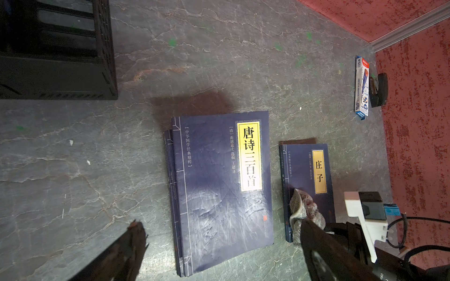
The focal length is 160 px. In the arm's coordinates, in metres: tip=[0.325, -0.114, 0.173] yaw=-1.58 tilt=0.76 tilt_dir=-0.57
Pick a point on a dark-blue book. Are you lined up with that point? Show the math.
Dark-blue book: at (221, 144)
Spot straight below the gripper: (182, 196)
Error right in the image ≈ 0.047 m
Error up in the image ≈ 0.061 m
Image right, in the arm's axes = (cos(yaw), sin(yaw)) = (cos(-1.58), sin(-1.58)) = (-0.009, -1.000)
Image up, in the arm's axes = (-sin(yaw), cos(yaw)) = (1.000, -0.009)
Move = error right × image right + error up × image up = 0.047 × (-0.009, -1.000) + 0.061 × (1.000, -0.009) = (0.061, -0.048) m
New position = tip + move = (0.325, -0.114) + (0.061, -0.048) = (0.386, -0.162) m
Distance to move = √(0.061² + (-0.048)²) = 0.078 m
Lined up (within 0.02 m)? 0.078 ≥ 0.02, so no
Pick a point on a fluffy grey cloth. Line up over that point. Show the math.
Fluffy grey cloth: at (303, 208)
Spot straight below the gripper: (182, 196)
Error right in the image ≈ 0.228 m
Error up in the image ≈ -0.040 m
Image right, in the arm's axes = (cos(yaw), sin(yaw)) = (cos(-1.58), sin(-1.58)) = (-0.009, -1.000)
Image up, in the arm's axes = (-sin(yaw), cos(yaw)) = (1.000, -0.009)
Move = error right × image right + error up × image up = 0.228 × (-0.009, -1.000) + (-0.040) × (1.000, -0.009) = (-0.042, -0.228) m
New position = tip + move = (0.325, -0.114) + (-0.042, -0.228) = (0.283, -0.342) m
Distance to move = √((-0.042)² + (-0.228)²) = 0.232 m
Already lined up (within 0.02 m)? 0.232 ≥ 0.02, so no
